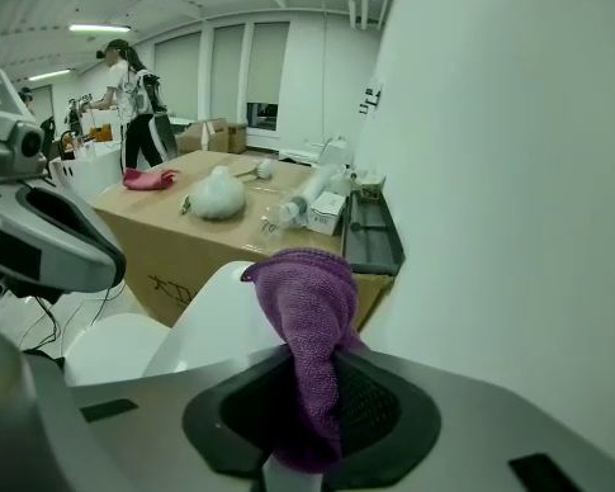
The depth gap between the point at (434,218) and the farther point at (230,147) is 120.2 inches.
In camera coordinates, the purple cloth near (311,335) has a depth of 3.7 inches.
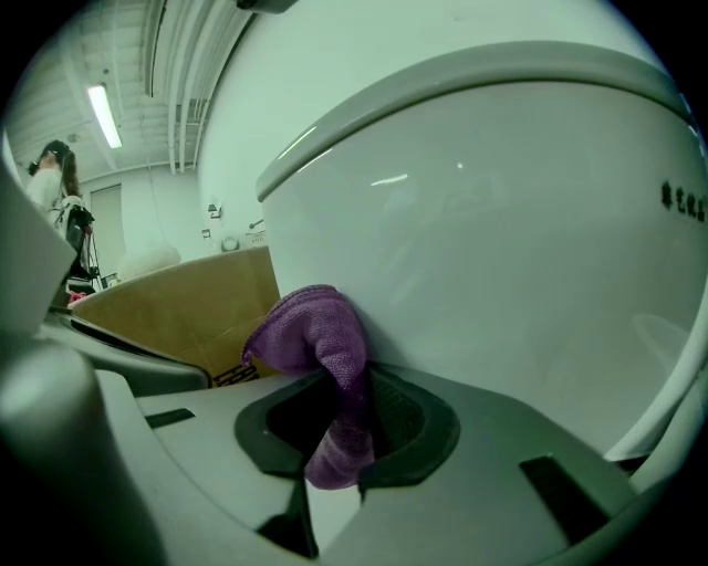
The depth gap between the toilet near (499,254) and the farther point at (248,166) is 23.2 inches.
In camera coordinates, the point at (301,292) has a depth of 4.3 inches.
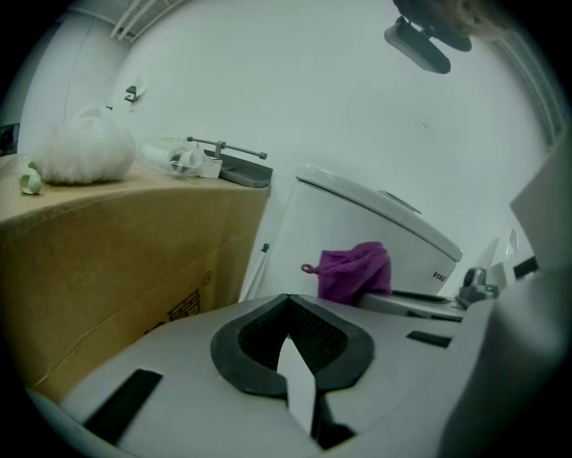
The depth gap between the purple cloth near (355,268) and the farther point at (241,141) is 10.7 inches.
In camera coordinates, the point at (234,128) has a depth of 15.0 inches.
